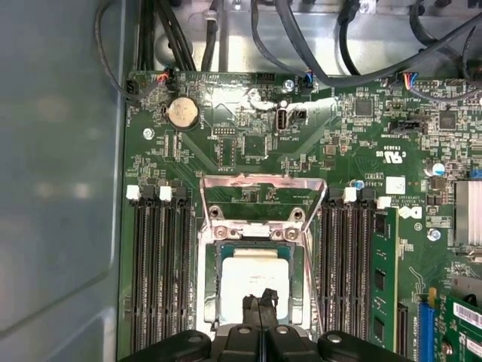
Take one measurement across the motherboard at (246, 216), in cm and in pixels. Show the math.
True size ≈ 23.3 cm
Edge pixels: (122, 215), (476, 218)
Apparent size = √((476 - 122)² + (218 - 215)²) = 354 px
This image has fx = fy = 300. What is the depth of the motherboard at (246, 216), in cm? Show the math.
Depth = focal length · true size / apparent size = 300 · 23.3 / 354 = 19.7 cm
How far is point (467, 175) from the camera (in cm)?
20.3
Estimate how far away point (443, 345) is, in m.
0.18
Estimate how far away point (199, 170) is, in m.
0.20
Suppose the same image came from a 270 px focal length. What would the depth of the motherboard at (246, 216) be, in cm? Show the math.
Depth = focal length · true size / apparent size = 270 · 23.3 / 354 = 17.8 cm
